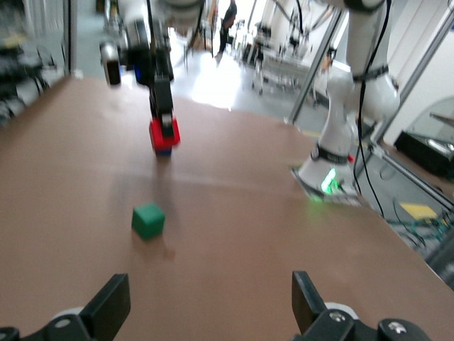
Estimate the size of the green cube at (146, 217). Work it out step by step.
Real size ≈ 7.2 cm
Endpoints: (143, 205), (153, 237)
Apparent size = √((153 − 143)² + (237 − 205)²) = 34 px
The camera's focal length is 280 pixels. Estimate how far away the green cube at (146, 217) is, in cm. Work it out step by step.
Depth = focal length × real size / apparent size = 280 × 7.2 / 34 = 59.3 cm
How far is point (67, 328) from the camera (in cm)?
10.0
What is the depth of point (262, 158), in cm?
112.3
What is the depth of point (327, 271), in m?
0.67
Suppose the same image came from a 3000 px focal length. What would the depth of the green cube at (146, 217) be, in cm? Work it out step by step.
Depth = focal length × real size / apparent size = 3000 × 7.2 / 34 = 635.3 cm
